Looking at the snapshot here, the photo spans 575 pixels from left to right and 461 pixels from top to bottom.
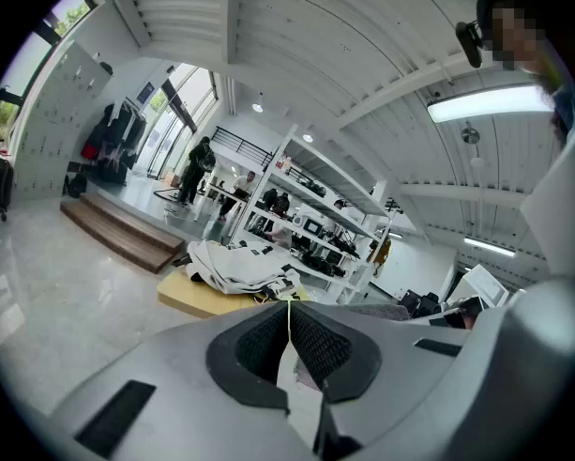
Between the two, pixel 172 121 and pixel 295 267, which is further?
pixel 172 121

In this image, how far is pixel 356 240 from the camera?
2.52m

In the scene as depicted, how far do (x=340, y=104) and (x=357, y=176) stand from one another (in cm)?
572.2

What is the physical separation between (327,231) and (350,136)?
66.93 inches

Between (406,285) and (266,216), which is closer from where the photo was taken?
(266,216)

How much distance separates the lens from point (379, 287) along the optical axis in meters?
4.90

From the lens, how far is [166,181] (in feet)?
13.88

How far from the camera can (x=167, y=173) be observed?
14.044 feet

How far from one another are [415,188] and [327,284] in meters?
2.71

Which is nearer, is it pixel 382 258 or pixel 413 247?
pixel 382 258

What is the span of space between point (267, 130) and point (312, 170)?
624.2 cm

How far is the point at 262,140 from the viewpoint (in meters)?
6.40

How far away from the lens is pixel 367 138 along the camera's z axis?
2.02 m

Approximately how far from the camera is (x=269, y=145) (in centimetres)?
654.5

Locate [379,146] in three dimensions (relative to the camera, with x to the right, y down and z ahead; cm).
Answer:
(162.2, -148.1, 204.3)

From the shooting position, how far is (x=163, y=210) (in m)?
1.92

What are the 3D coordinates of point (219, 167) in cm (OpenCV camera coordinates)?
(-345.0, -318.9, 642.2)

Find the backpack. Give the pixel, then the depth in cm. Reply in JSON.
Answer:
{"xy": [241, 266], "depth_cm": 53.4}
